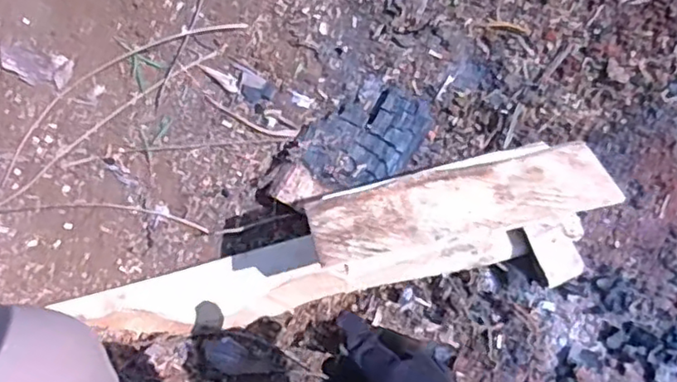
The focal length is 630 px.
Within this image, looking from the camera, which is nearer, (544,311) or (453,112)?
(544,311)

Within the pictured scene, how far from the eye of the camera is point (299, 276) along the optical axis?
76.6cm

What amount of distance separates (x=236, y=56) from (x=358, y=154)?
206mm

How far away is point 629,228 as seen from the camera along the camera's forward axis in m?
0.78

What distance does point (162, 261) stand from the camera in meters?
0.80

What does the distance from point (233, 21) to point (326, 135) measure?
19.6 cm

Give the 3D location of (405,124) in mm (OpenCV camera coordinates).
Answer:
(85, -85, 805)

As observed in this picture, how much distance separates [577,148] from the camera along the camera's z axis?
69.9 cm

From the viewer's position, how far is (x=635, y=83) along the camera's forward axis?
802 millimetres

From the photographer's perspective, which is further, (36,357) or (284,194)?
(284,194)

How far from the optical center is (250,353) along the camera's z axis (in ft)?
2.46

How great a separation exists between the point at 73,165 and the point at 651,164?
72.2cm

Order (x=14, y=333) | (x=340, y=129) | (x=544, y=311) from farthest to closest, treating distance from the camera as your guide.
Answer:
1. (x=340, y=129)
2. (x=544, y=311)
3. (x=14, y=333)

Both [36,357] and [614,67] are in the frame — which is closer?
[36,357]

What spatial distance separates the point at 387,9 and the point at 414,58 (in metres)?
0.07

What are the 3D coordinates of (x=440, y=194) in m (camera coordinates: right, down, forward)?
(0.108, 0.004, 0.663)

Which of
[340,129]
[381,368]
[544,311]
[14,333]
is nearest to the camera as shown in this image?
[14,333]

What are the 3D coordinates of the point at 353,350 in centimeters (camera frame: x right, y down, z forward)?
(1.2, 12.5, 49.8)

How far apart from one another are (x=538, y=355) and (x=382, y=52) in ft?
1.40

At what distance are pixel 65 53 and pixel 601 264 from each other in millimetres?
719

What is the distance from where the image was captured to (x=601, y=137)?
802 mm

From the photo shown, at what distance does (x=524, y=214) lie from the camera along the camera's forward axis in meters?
0.65

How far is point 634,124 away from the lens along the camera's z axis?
0.79m
